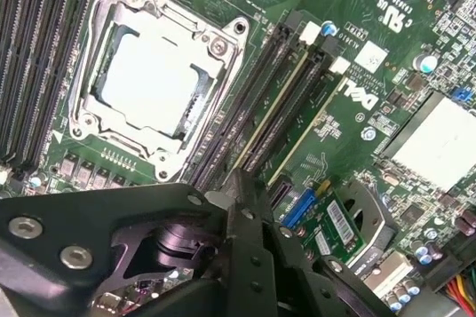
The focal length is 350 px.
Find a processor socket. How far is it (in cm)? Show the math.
Position in the image: (155, 77)
Edges: (82, 68), (219, 104)
Size in the image = √((219 − 82)² + (104 − 68)²) = 142 px
Physical size ≈ 7.6 cm
Distance = focal length × physical size ÷ size in the image = 350 × 7.6 ÷ 142 = 18.7 cm
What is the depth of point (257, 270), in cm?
9.4
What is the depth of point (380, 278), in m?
0.245
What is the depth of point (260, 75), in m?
0.186
